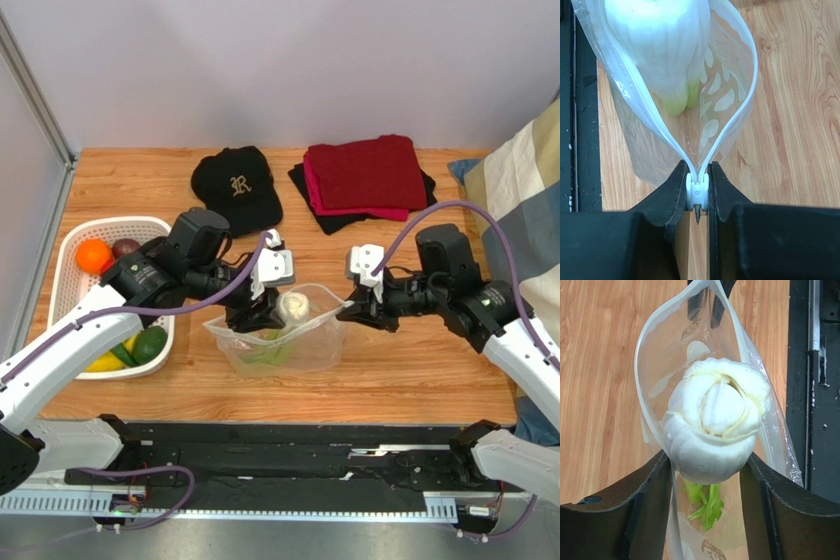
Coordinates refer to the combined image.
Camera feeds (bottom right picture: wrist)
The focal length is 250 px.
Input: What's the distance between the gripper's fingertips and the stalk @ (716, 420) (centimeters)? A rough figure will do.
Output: roughly 5 centimeters
